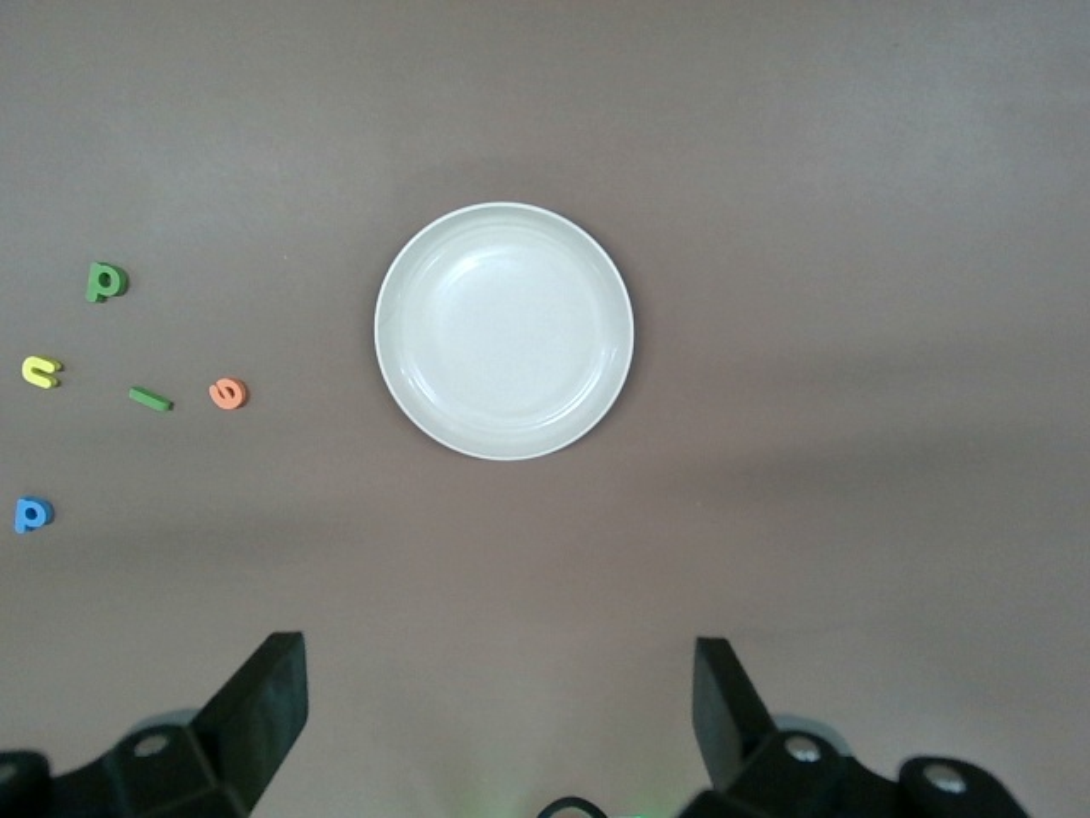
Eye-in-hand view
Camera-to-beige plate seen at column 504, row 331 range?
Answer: Approx. 52.0cm
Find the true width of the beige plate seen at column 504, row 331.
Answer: Approx. 19.8cm
